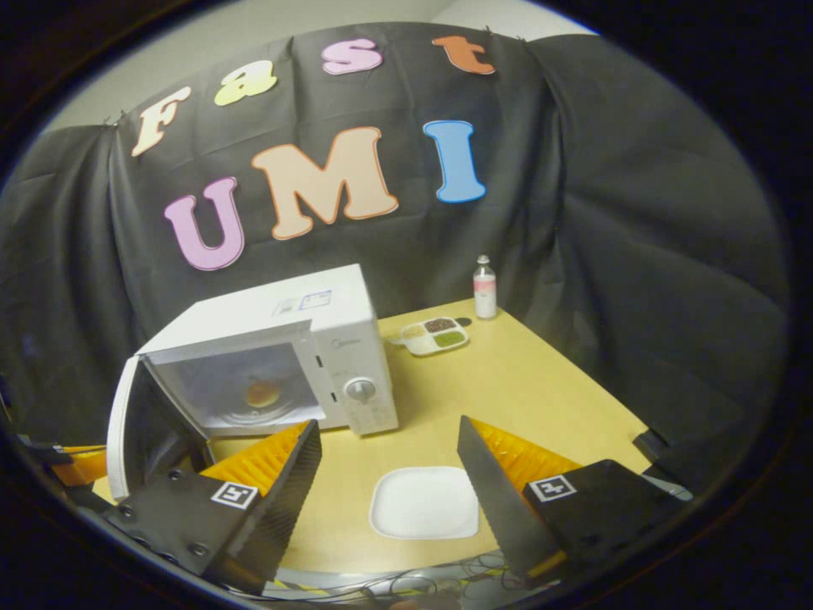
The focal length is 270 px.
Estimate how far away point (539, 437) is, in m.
0.324
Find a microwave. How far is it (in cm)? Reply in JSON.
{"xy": [282, 355], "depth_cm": 61.7}
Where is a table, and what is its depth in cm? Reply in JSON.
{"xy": [519, 390], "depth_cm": 43.6}
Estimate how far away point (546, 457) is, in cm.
8.3
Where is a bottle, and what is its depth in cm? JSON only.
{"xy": [485, 287], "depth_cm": 66.6}
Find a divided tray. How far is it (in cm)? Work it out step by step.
Position in the image: (436, 335)
Opposite edges: (401, 344), (464, 328)
Apparent span = sqrt((464 - 401)^2 + (344 - 328)^2) = 65 px
Physical span: about 16.9 cm
Depth = focal length * physical span / apparent span = 270 * 16.9 / 65 = 70.2 cm
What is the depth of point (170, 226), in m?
0.591
